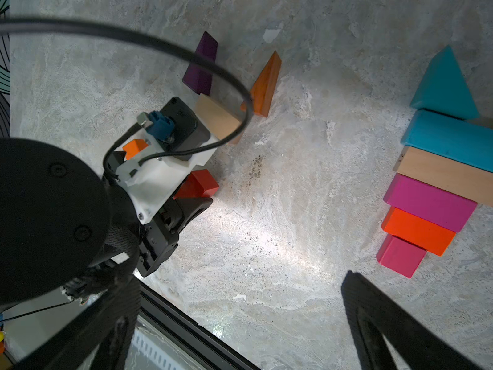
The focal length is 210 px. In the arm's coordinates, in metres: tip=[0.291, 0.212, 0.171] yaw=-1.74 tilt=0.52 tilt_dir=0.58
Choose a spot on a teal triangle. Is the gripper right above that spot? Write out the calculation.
Teal triangle: at (443, 86)
Where the gripper would land: (289, 216)
Error right in the image ≈ 0.124 m
Error up in the image ≈ 0.119 m
Image right, in the arm's axes = (cos(yaw), sin(yaw)) = (cos(-1.74), sin(-1.74)) = (-0.168, -0.986)
Image up, in the arm's axes = (-sin(yaw), cos(yaw)) = (0.986, -0.168)
Move = error right · image right + error up · image up = 0.124 · (-0.168, -0.986) + 0.119 · (0.986, -0.168) = (0.097, -0.142) m
Goal = tip + move = (0.291, 0.212) + (0.097, -0.142) = (0.388, 0.070) m
Distance to move = √(0.097² + (-0.142)²) = 0.172 m
Lined up (within 0.02 m)? 0.172 ≥ 0.02, so no
